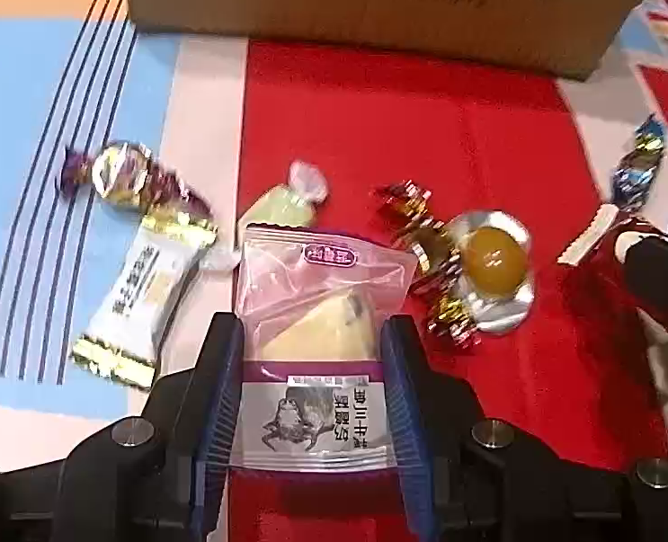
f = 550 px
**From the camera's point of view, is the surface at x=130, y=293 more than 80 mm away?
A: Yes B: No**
A

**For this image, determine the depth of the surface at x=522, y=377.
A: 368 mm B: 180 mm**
B

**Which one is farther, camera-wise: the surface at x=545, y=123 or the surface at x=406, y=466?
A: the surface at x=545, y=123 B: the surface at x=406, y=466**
A

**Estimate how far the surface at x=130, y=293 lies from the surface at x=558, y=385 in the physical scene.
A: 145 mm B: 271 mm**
A

